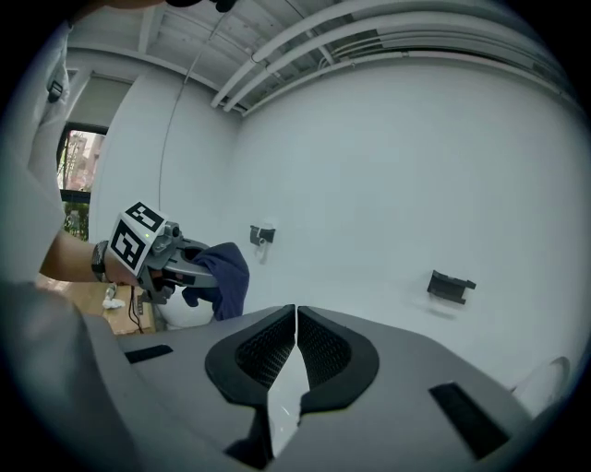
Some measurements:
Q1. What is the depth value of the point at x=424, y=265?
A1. Around 47.0 cm.

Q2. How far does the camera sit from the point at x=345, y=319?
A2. Around 8.2 cm.

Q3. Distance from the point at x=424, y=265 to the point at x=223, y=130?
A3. Around 236.2 cm.

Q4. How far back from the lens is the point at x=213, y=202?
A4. Around 158.1 cm.

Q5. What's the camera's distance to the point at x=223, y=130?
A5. Around 142.9 cm.

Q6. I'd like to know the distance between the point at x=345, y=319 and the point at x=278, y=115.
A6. Around 167.4 cm.

